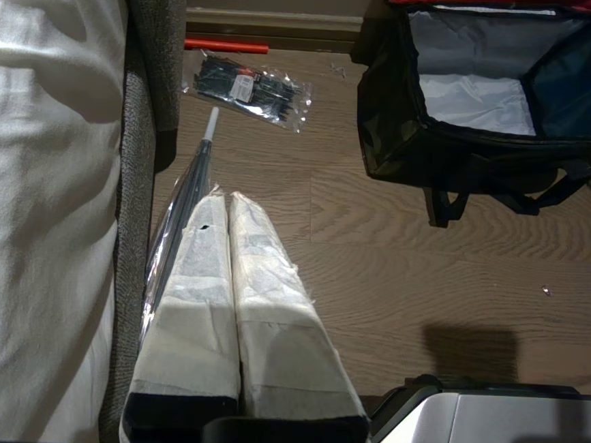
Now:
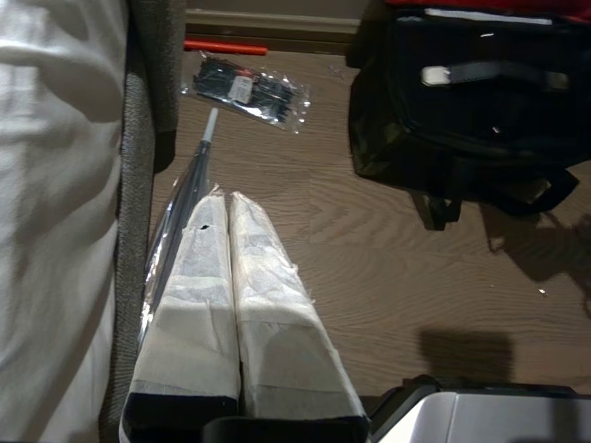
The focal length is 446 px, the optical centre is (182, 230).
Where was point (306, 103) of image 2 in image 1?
[307, 102]
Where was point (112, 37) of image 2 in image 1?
[110, 37]
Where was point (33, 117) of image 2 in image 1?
[28, 119]
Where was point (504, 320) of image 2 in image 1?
[507, 319]
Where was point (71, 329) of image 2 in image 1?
[70, 331]
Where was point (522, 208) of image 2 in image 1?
[526, 205]
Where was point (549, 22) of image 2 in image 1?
[553, 13]
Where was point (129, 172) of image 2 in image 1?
[129, 172]
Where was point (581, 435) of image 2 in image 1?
[587, 433]
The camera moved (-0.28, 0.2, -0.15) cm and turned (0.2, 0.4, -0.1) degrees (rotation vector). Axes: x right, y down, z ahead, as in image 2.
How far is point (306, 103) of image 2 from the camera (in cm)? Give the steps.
Same point in image 1: (307, 102)
Lens distortion: small
With the camera's turn undone = (307, 102) rotated by (-0.2, -0.4, 0.1) degrees = (304, 104)
Disparity in x = 304 - 306 = -2 px, too small to triangulate
Estimated depth: about 80.0 cm
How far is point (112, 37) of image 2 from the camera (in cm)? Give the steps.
Same point in image 1: (110, 37)
Lens distortion: small
With the camera's turn undone = (110, 37) rotated by (-0.2, -0.4, 0.1) degrees = (107, 38)
Disparity in x = 107 - 112 = -5 px, too small to triangulate
Estimated depth: about 34.1 cm
